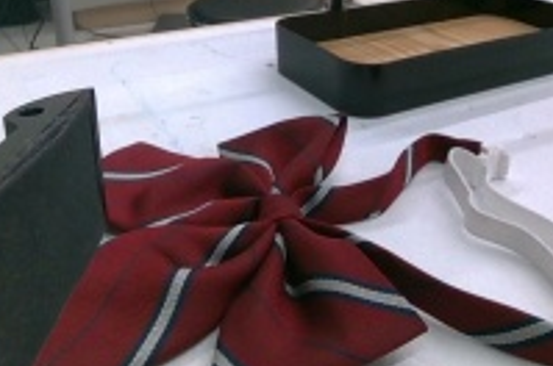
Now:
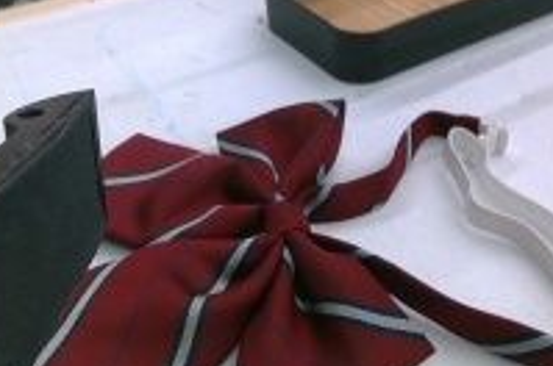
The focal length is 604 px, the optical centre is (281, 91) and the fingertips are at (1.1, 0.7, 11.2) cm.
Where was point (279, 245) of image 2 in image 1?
[272, 231]
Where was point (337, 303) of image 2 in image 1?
[328, 279]
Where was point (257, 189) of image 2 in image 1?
[254, 185]
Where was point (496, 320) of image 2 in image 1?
[492, 306]
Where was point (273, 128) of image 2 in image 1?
[274, 137]
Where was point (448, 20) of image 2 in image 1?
[453, 66]
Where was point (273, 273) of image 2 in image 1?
[264, 253]
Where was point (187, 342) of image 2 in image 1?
[169, 309]
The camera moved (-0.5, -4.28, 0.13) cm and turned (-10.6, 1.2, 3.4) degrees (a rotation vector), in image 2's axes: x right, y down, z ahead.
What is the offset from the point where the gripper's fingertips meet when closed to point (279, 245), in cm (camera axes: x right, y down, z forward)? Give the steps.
In image 1: (272, 231)
Lens distortion: small
Corrected for the turn = (272, 231) rotated by (10.6, -1.2, -3.4) degrees = (265, 118)
Disparity in y = 118 - 245 = -127 px
Pixels from centre = 118 - 91 = 27 px
Depth = (focal length × move down - pixels from centre × move ahead) / disparity = (604 × (-4.28) - 27 × 0.13) / (-127) = (-2585.12 - 3.51) / (-127) = -2588.63 / (-127) = 20.4 cm
Right of the camera = (x - centre x) × depth / focal length = (279 - 281) × 20.4 / 604 = -0.1 cm
Down from the camera = (y - centre y) × depth / focal length = (245 - 91) × 20.4 / 604 = 5.2 cm
Offset = (right, down, depth) - fingertips = (-0.1, 5.2, 20.4) - (1.1, 0.7, 11.2) = (-1.2, 4.5, 9.2) cm
If I closed now, would that point be between the fingertips? no
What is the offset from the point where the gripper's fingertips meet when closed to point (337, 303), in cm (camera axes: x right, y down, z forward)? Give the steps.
In image 1: (328, 279)
Lens distortion: small
Corrected for the turn = (328, 279) rotated by (10.6, -1.2, -3.4) degrees = (321, 159)
Disparity in y = 159 - 303 = -144 px
Pixels from centre = 159 - 91 = 68 px
Depth = (focal length × move down - pixels from centre × move ahead) / disparity = (604 × (-4.28) - 68 × 0.13) / (-144) = (-2585.12 - 8.84) / (-144) = -2593.96 / (-144) = 18.0 cm
Right of the camera = (x - centre x) × depth / focal length = (337 - 281) × 18.0 / 604 = 1.7 cm
Down from the camera = (y - centre y) × depth / focal length = (303 - 91) × 18.0 / 604 = 6.3 cm
Offset = (right, down, depth) - fingertips = (1.7, 6.3, 18.0) - (1.1, 0.7, 11.2) = (0.6, 5.6, 6.8) cm
If I closed now, would that point be between the fingertips? no
